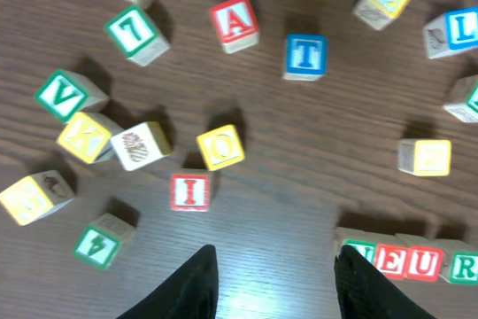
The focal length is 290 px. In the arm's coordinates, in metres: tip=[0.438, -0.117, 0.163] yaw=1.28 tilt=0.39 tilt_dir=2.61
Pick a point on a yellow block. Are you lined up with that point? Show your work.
Yellow block: at (26, 202)
Where the gripper would land: (255, 181)
Error right in the image: about -0.179 m
Error up in the image: about -0.012 m
Image right, in the arm's axes = (cos(yaw), sin(yaw)) = (cos(1.28), sin(1.28)) = (0.287, 0.958)
Image up, in the arm's axes = (-sin(yaw), cos(yaw)) = (-0.958, 0.287)
Move = error right * image right + error up * image up = -0.179 * (0.287, 0.958) + (-0.012) * (-0.958, 0.287) = (-0.040, -0.175) m
New position = tip + move = (0.438, -0.117) + (-0.040, -0.175) = (0.398, -0.292) m
Distance to move = sqrt((-0.040)^2 + (-0.175)^2) = 0.180 m
Lined up (within 0.02 m)? 0.180 >= 0.02, so no
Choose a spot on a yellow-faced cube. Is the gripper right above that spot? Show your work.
Yellow-faced cube: at (220, 146)
Where the gripper would land: (255, 181)
Error right in the image: about -0.028 m
Error up in the image: about 0.032 m
Image right, in the arm's axes = (cos(yaw), sin(yaw)) = (cos(1.28), sin(1.28)) = (0.287, 0.958)
Image up, in the arm's axes = (-sin(yaw), cos(yaw)) = (-0.958, 0.287)
Move = error right * image right + error up * image up = -0.028 * (0.287, 0.958) + 0.032 * (-0.958, 0.287) = (-0.039, -0.018) m
New position = tip + move = (0.438, -0.117) + (-0.039, -0.018) = (0.399, -0.135) m
Distance to move = sqrt((-0.039)^2 + (-0.018)^2) = 0.043 m
Lined up (within 0.02 m)? 0.043 >= 0.02, so no
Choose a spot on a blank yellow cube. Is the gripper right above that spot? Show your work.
Blank yellow cube: at (90, 128)
Where the gripper would land: (255, 181)
Error right in the image: about -0.127 m
Error up in the image: about 0.045 m
Image right, in the arm's axes = (cos(yaw), sin(yaw)) = (cos(1.28), sin(1.28)) = (0.287, 0.958)
Image up, in the arm's axes = (-sin(yaw), cos(yaw)) = (-0.958, 0.287)
Move = error right * image right + error up * image up = -0.127 * (0.287, 0.958) + 0.045 * (-0.958, 0.287) = (-0.080, -0.109) m
New position = tip + move = (0.438, -0.117) + (-0.080, -0.109) = (0.358, -0.226) m
Distance to move = sqrt((-0.080)^2 + (-0.109)^2) = 0.135 m
Lined up (within 0.02 m)? 0.135 >= 0.02, so no
